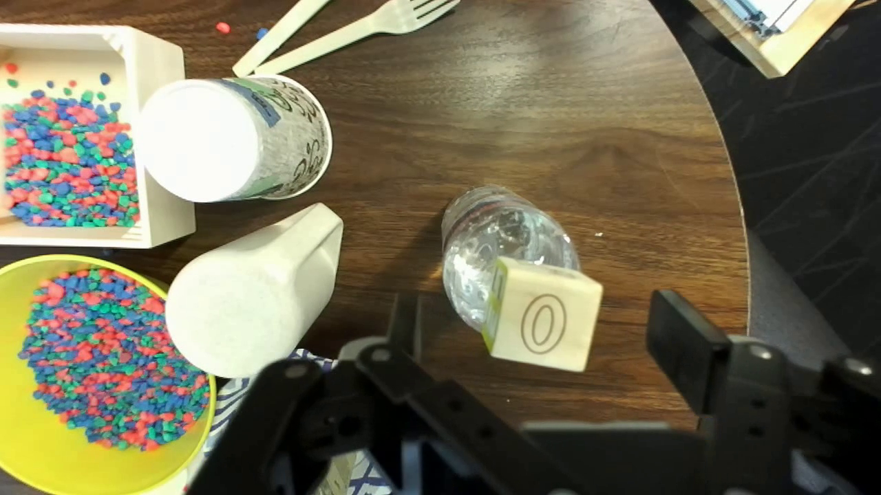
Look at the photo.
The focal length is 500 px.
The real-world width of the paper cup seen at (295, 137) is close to 0.07 m.
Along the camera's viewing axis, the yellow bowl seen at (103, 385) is 0.39 m out.
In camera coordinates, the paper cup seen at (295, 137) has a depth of 0.31 m.
